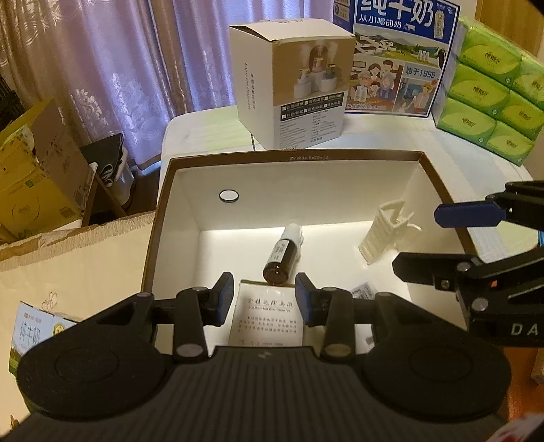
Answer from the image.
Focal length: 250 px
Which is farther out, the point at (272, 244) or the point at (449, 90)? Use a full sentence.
Of the pair the point at (272, 244) and the point at (449, 90), the one farther out is the point at (449, 90).
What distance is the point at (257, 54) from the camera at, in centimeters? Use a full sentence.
The point at (257, 54) has a depth from the camera of 26.5 centimetres.
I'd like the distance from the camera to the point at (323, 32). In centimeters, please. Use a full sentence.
Looking through the camera, the point at (323, 32) is about 25.5 centimetres away.
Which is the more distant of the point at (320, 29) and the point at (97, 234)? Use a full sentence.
In terms of distance to the camera, between the point at (320, 29) and the point at (97, 234) the larger belongs to the point at (97, 234).
